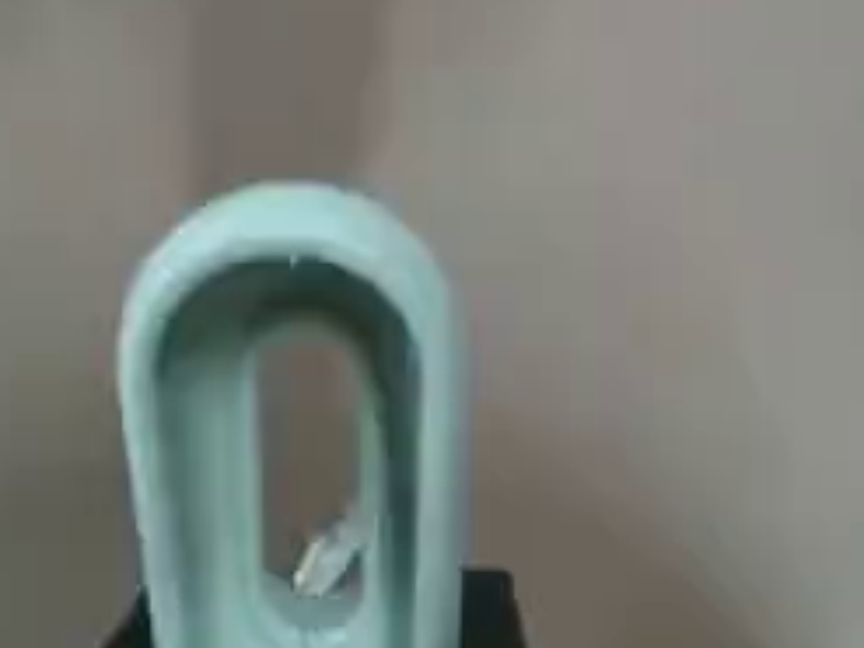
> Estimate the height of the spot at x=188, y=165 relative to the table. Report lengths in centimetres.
0.0 centimetres
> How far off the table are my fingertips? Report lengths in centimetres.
13.6 centimetres
